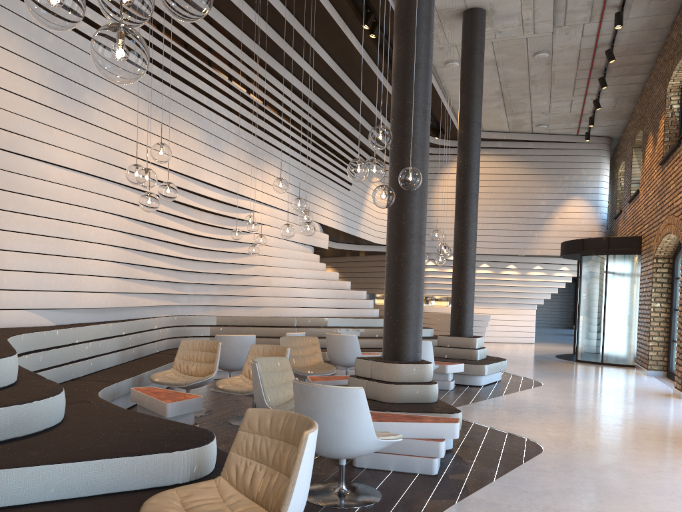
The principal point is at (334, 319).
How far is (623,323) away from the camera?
12.5 metres

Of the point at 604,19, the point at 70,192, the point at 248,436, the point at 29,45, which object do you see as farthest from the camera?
the point at 604,19

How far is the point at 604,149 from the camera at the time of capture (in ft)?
55.3

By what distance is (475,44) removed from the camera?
9.46m

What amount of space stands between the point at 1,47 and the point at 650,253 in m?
10.9

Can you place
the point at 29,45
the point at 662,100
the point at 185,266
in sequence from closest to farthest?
the point at 29,45
the point at 185,266
the point at 662,100

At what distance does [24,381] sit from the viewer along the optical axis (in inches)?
137

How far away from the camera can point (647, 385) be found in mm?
9649

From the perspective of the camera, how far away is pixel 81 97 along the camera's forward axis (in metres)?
6.15

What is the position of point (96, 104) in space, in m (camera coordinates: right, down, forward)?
(-2.57, -2.33, 6.36)

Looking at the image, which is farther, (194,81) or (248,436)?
(194,81)

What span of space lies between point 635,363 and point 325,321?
680 cm

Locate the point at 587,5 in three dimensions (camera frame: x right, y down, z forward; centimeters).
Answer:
(410, -509, 951)

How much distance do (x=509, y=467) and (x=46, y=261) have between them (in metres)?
4.72

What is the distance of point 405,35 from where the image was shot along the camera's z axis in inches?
212

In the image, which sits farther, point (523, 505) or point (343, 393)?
point (523, 505)

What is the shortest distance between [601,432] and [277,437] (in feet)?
14.7

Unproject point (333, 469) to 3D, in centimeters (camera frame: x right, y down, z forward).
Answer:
(-1, 113, 441)

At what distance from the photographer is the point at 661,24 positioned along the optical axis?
10.1 m

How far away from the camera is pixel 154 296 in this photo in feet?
27.3

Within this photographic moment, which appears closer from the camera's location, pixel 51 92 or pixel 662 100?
pixel 51 92

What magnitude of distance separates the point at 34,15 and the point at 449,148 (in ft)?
54.3

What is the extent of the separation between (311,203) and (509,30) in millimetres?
4822
